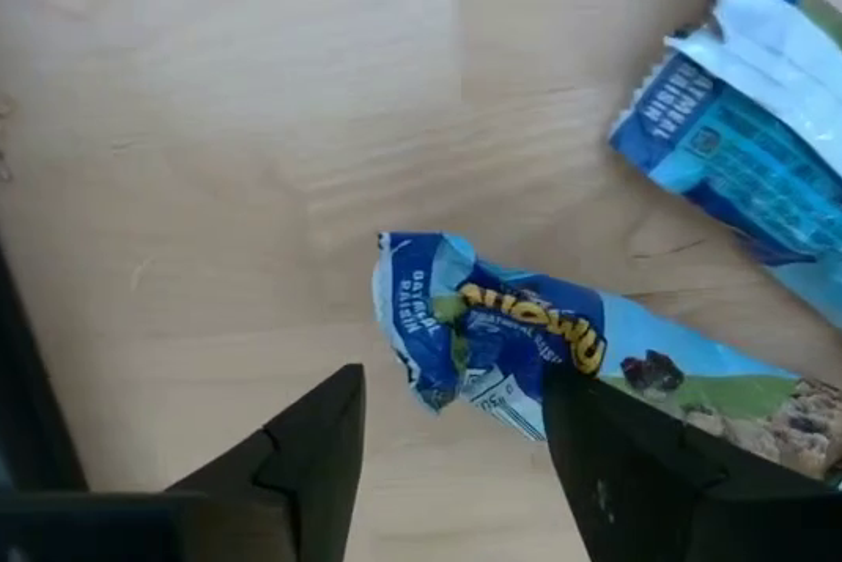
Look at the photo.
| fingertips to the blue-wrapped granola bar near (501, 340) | 16 mm. |
